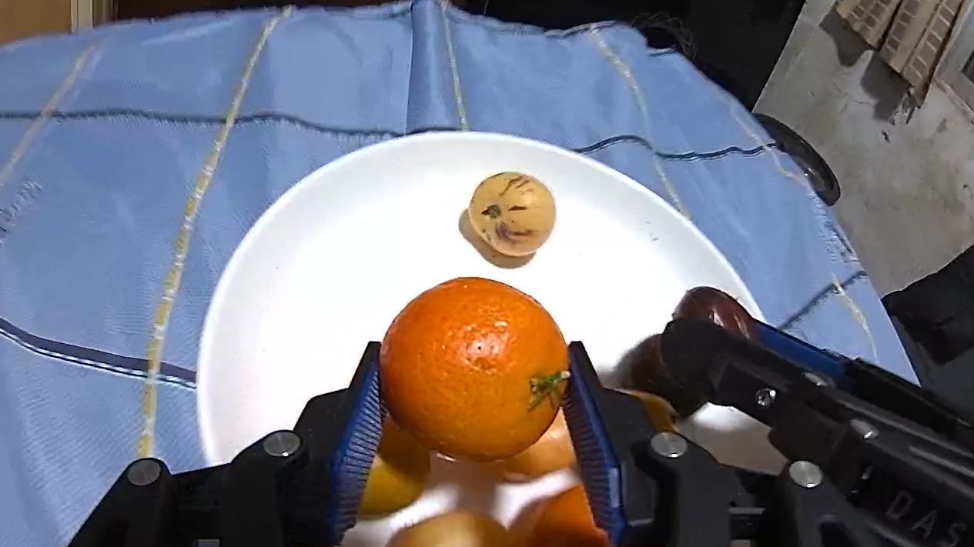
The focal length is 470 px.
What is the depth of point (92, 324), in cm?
15.9
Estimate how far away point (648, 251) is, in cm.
25.2
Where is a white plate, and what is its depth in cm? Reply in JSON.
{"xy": [366, 233], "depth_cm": 21.1}
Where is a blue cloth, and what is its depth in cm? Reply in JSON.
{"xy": [85, 219], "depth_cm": 18.8}
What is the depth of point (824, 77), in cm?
115.3
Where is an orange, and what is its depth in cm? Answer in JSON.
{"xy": [473, 358], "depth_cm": 9.4}
